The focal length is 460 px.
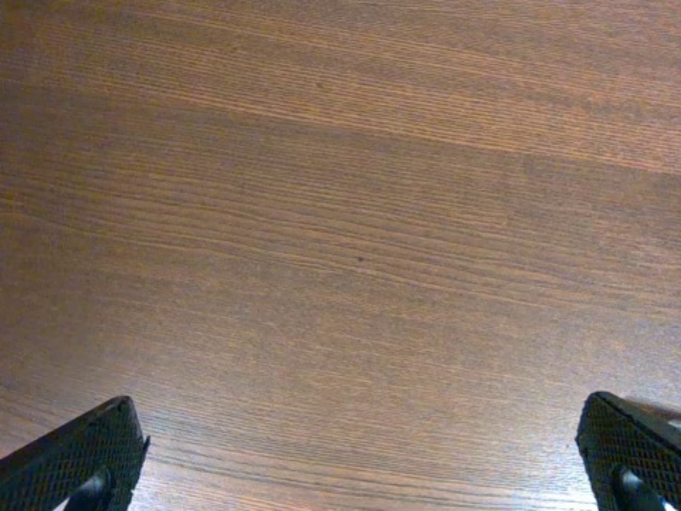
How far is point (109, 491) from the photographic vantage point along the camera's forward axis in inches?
3.39

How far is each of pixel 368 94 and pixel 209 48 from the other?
12.2 centimetres

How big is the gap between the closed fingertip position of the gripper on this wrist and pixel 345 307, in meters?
0.238

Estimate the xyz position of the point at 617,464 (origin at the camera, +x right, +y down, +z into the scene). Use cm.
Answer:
(5.0, 3.8, 8.0)

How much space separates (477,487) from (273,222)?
24.2 centimetres

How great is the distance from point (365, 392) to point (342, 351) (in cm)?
3.4

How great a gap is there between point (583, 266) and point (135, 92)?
348mm

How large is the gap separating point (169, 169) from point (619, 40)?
0.333m

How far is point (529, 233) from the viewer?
31.7 cm

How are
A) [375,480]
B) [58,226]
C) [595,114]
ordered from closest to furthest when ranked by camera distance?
[595,114]
[375,480]
[58,226]

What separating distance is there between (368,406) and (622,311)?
0.630 feet

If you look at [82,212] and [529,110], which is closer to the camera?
[529,110]

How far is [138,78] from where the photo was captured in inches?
13.68

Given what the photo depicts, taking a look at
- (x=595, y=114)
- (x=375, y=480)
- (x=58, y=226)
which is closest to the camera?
(x=595, y=114)

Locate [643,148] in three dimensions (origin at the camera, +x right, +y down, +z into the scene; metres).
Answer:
(0.211, -0.075, 0.307)

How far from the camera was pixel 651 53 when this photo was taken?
0.305 m

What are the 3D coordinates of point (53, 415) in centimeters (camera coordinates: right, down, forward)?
(-21.9, 12.2, 36.1)

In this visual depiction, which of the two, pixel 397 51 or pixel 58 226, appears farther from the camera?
pixel 58 226

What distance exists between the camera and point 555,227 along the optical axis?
1.034 ft

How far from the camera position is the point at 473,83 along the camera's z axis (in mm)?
319

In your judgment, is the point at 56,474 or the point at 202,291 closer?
the point at 56,474

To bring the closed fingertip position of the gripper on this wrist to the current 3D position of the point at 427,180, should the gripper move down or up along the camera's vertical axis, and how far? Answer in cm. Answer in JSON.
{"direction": "up", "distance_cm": 8.7}

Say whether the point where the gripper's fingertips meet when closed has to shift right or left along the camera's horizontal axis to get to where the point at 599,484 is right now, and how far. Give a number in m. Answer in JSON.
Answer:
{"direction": "right", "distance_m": 0.046}

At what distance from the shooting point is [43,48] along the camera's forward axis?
35.5 centimetres

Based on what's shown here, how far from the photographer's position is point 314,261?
0.335m

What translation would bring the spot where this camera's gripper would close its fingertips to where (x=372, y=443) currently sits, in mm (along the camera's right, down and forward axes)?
(19, 103, 238)

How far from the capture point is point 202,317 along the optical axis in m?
0.346
